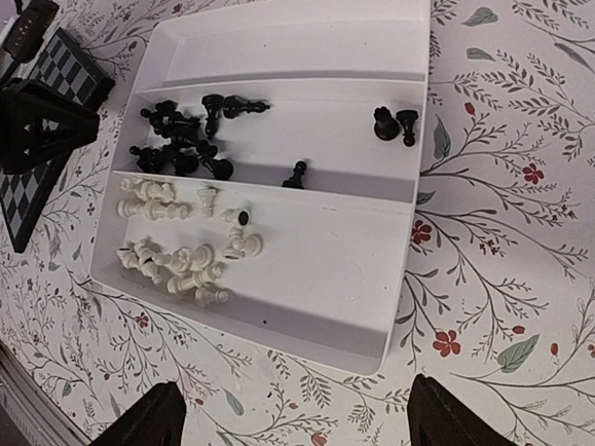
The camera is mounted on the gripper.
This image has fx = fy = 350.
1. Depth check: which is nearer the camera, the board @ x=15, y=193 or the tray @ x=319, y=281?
the tray
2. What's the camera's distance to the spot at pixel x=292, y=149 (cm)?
approx. 26.2 cm
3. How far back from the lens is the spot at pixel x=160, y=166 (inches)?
approx. 11.9 in
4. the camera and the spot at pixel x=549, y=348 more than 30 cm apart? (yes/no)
no
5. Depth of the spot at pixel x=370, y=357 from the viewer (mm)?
approx. 219 mm
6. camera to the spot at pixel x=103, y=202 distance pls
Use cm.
approx. 28.5 cm
